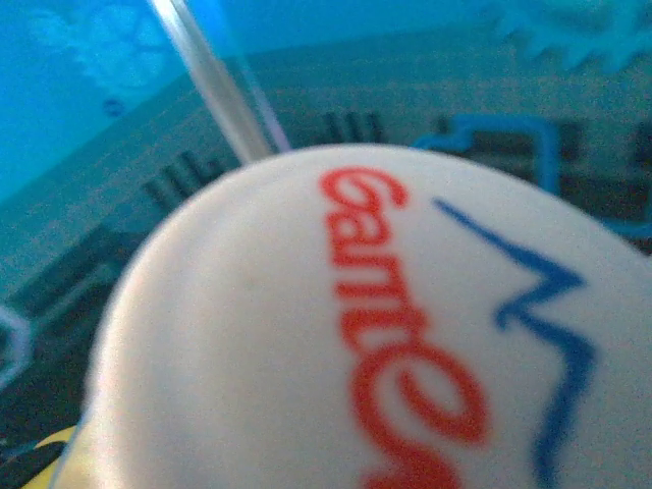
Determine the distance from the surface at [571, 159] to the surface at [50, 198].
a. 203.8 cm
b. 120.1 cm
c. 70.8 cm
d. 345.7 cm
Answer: c
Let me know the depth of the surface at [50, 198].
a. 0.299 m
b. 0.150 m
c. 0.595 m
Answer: c
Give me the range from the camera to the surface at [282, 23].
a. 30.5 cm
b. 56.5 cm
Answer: b
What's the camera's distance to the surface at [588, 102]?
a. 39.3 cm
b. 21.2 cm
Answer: a
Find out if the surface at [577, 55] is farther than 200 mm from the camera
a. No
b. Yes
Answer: b
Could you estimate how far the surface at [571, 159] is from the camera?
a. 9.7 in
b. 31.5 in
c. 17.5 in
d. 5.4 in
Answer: c
